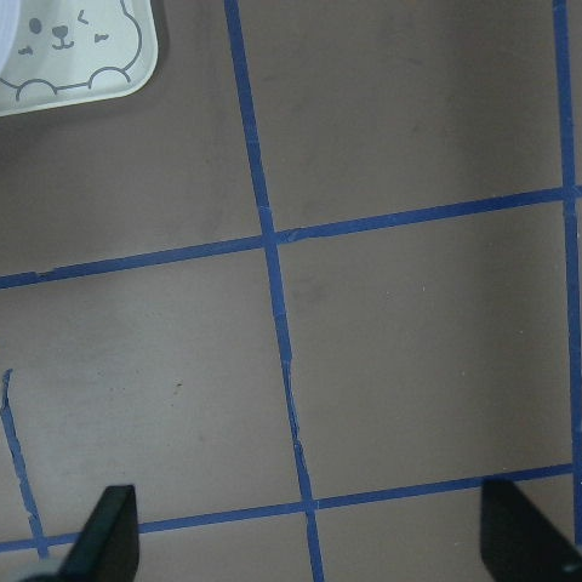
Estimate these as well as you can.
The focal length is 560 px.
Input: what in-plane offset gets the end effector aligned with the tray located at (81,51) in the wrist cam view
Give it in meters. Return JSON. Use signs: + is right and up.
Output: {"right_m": -0.146, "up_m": 0.205}
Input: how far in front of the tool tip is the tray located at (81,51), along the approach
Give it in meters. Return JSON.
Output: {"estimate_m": 0.278}
